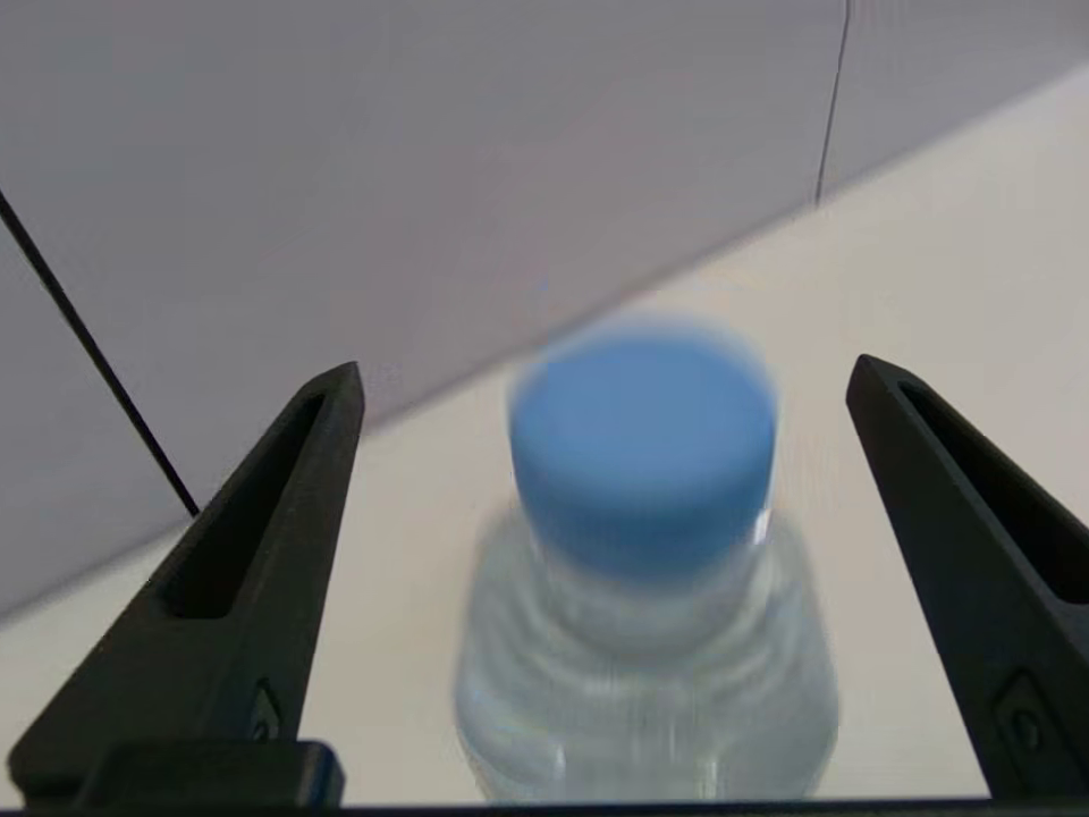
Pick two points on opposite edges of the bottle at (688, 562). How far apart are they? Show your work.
Real size ~ 12.7 cm
Endpoints: (478, 565), (805, 561)
Size in the image = sqrt((805 - 478)**2 + (565 - 561)**2) = 327 px
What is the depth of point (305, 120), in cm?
25.6
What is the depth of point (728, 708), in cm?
24.0
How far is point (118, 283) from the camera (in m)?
0.247
